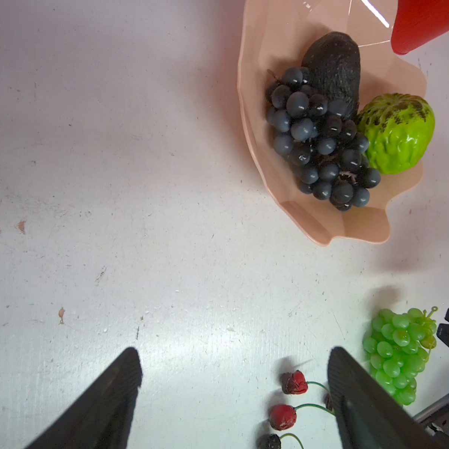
Considering only vertical motion in the image, which direction moves the gripper toward the lime-green round fruit @ (397, 122)? Format: JSON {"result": "up"}
Answer right or left: which side of the dark avocado is the gripper on in the image? Format: JSON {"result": "left"}
which way should the gripper go, right or left, to line up with the lime-green round fruit @ (397, 122)? Format: JSON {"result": "right"}
